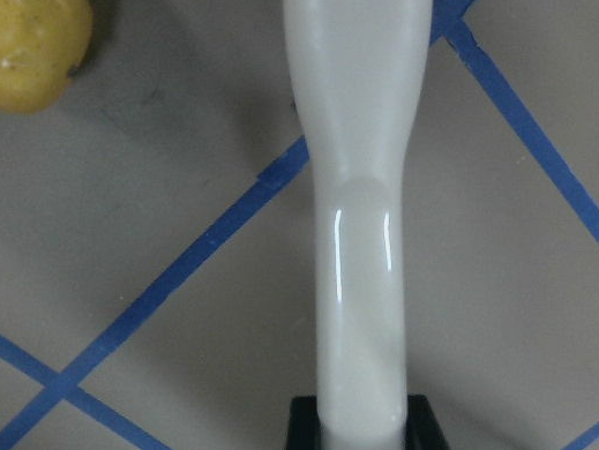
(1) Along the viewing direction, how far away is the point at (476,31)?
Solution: 0.218 m
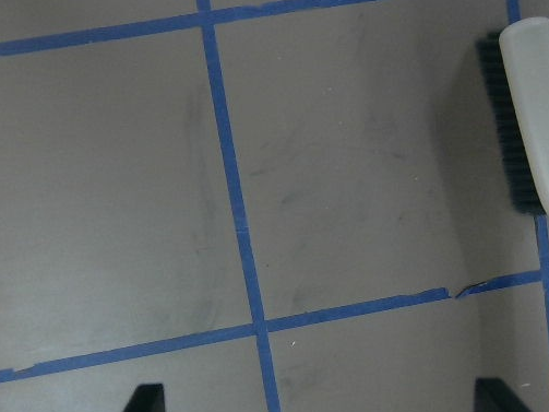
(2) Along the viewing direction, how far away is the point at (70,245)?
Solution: 0.379 m
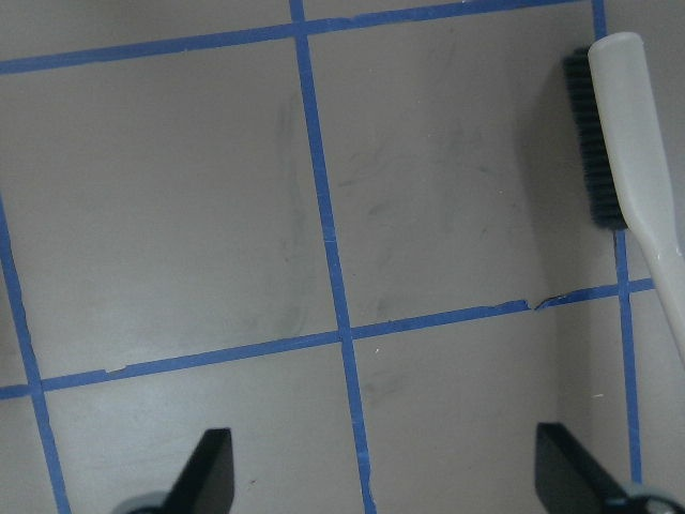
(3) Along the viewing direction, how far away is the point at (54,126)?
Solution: 0.363 m
